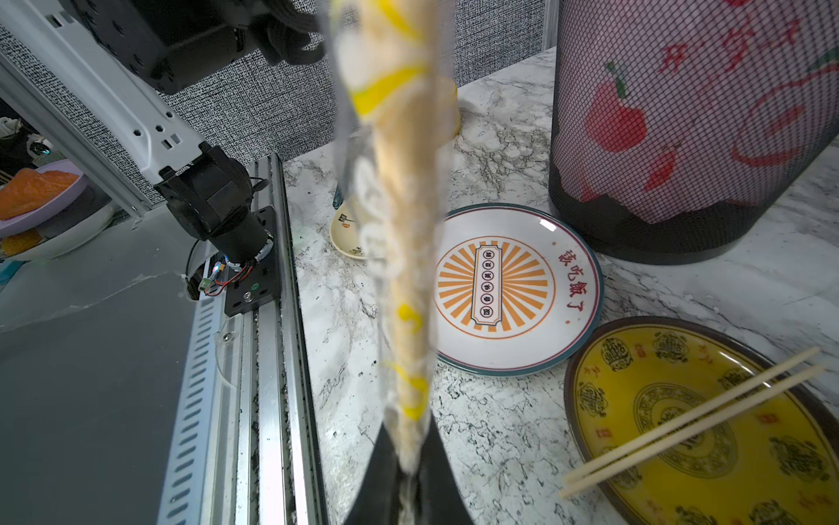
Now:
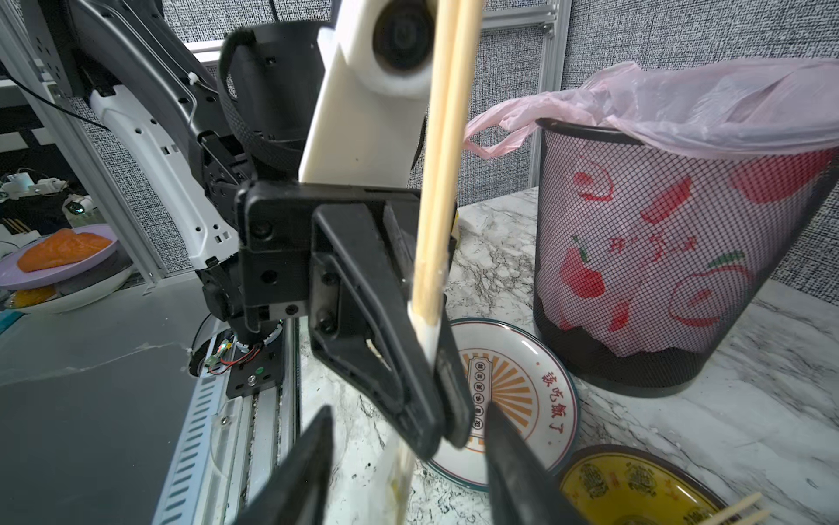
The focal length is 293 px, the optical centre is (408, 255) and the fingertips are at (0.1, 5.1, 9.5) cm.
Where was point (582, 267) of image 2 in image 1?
[618, 107]
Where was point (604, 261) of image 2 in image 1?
[652, 88]
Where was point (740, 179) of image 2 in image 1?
out of view
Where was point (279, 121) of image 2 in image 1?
out of view
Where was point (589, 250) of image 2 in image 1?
[630, 76]
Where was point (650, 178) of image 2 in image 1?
out of view
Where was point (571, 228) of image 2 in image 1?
[606, 49]
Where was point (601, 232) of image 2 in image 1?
[652, 42]
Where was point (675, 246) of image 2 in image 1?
[763, 40]
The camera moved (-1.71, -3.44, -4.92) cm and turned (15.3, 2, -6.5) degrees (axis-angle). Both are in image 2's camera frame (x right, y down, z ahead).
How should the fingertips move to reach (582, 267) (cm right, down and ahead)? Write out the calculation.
Same point in image 1: (618, 107)
Lens distortion: small, but non-square pixels can throw off triangulation
Depth ≈ 29.2 cm
Right of the camera = (x − centre x) × depth ÷ focal length = (582 − 408) × 29.2 ÷ 293 = 17.3 cm
Down from the camera = (y − centre y) × depth ÷ focal length = (267 − 255) × 29.2 ÷ 293 = 1.2 cm
Offset = (right, down, depth) − fingertips = (17.3, 1.2, 29.2) − (0.1, 5.1, 9.5) = (17.2, -3.9, 19.7) cm
Between the fingers? no
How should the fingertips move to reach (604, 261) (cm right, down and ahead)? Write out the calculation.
Same point in image 1: (652, 88)
Lens distortion: small, but non-square pixels can throw off triangulation
Depth ≈ 27.1 cm
Right of the camera = (x − centre x) × depth ÷ focal length = (604 − 408) × 27.1 ÷ 293 = 18.1 cm
Down from the camera = (y − centre y) × depth ÷ focal length = (261 − 255) × 27.1 ÷ 293 = 0.6 cm
Offset = (right, down, depth) − fingertips = (18.1, 0.6, 27.1) − (0.1, 5.1, 9.5) = (18.0, -4.5, 17.6) cm
Between the fingers? no
